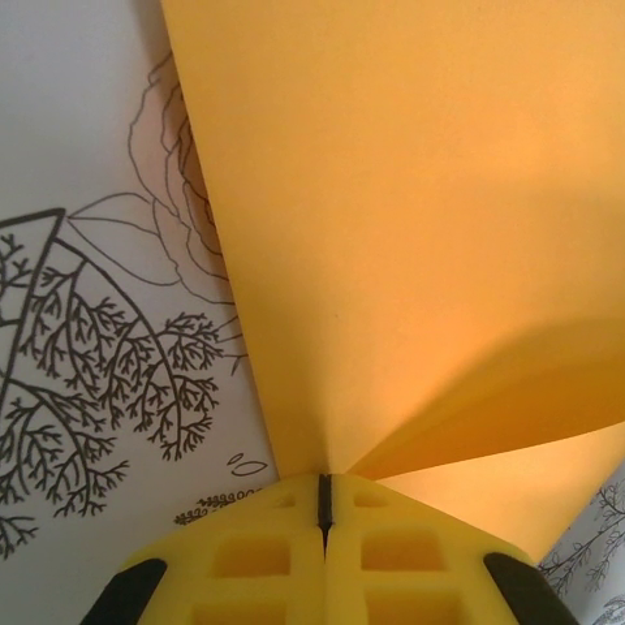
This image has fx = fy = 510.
Prompt: How much should the hand move up or down, in its own frame, to line up with the thin orange-yellow paper sheet at (423,168)?
Response: 0.056 meters up in the tool frame.

Prompt: Where's the thin orange-yellow paper sheet at (423,168) relative to the claw, left or right?
Response: For the thin orange-yellow paper sheet at (423,168), it's right.

Prompt: Measured only along the gripper's pointing direction, how far away from the fingertips is the thin orange-yellow paper sheet at (423,168)?
Response: 0.019 meters in the pointing direction.

